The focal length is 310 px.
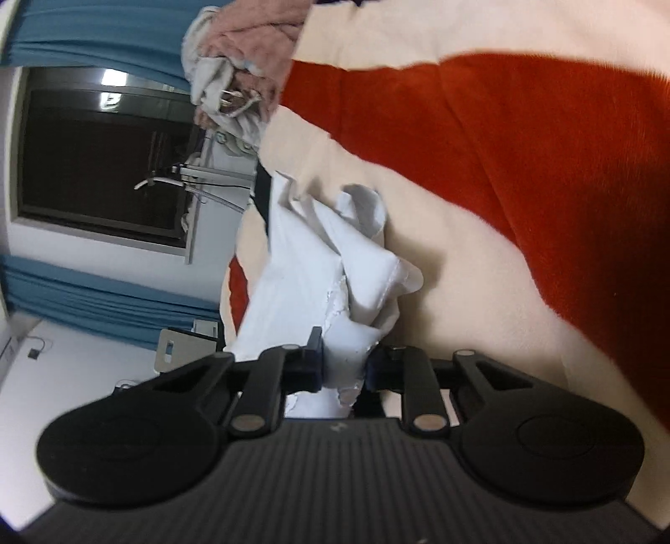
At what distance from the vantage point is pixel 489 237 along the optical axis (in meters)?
0.123

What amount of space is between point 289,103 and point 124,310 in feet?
6.224

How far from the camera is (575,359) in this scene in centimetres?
8.0

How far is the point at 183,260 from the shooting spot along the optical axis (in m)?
1.780

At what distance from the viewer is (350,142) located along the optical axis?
25.6 cm

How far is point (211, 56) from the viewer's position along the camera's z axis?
0.898 meters

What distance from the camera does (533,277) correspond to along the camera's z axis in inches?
3.97

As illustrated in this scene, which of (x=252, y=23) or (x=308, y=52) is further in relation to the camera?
(x=252, y=23)

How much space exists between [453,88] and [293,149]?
293mm

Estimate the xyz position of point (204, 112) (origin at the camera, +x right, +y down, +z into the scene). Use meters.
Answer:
(-0.569, -0.615, 1.114)

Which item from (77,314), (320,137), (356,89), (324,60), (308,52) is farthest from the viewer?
(77,314)

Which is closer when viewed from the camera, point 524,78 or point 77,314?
point 524,78

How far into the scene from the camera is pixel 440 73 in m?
0.164

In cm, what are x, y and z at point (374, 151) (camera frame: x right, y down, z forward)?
(2.4, -7.9, 21.8)

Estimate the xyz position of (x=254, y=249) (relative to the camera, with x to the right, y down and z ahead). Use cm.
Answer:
(-14.6, -1.7, 51.7)

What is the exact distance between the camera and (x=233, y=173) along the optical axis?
141.3 cm

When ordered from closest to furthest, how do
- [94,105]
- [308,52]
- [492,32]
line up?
[492,32], [308,52], [94,105]

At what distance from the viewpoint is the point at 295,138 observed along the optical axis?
41.0cm

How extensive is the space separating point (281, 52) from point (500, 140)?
0.984 meters

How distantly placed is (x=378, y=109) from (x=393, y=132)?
0.040m

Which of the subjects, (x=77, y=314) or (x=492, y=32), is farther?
(x=77, y=314)

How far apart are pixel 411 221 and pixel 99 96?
2040 mm

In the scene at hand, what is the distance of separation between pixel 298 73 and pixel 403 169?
39.9cm
